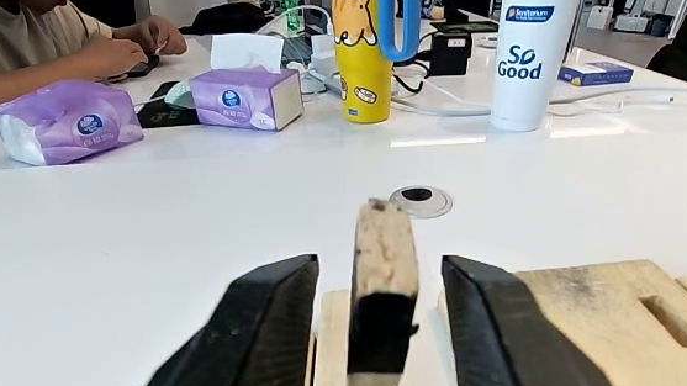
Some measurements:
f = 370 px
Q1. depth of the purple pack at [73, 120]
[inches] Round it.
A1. 17 inches

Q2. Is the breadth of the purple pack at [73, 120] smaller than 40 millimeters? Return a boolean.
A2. false

